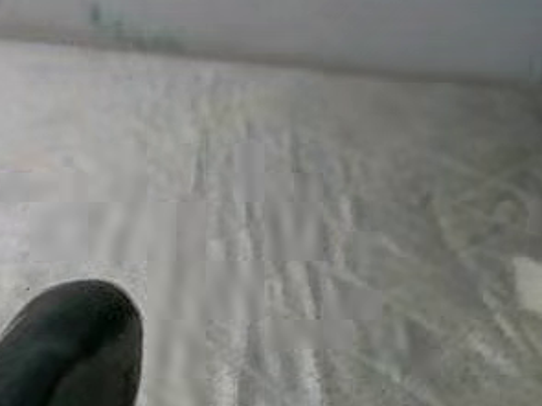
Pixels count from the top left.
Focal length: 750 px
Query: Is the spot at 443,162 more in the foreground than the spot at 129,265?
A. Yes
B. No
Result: B.
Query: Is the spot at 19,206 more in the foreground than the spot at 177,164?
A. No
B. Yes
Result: B.
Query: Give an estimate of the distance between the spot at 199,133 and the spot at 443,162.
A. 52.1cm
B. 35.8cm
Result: B.
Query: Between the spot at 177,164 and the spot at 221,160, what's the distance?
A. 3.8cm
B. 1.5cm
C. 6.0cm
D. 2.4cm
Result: C.
